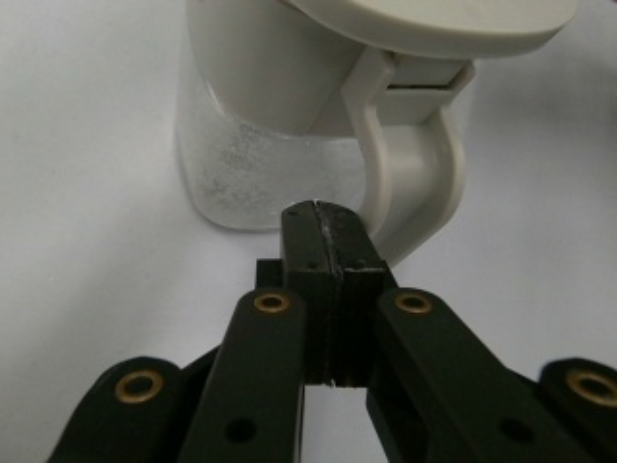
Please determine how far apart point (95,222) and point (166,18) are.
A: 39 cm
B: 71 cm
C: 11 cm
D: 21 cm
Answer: C
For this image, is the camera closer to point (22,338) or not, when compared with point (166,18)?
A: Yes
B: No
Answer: A
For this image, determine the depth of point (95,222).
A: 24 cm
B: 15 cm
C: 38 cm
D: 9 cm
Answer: B
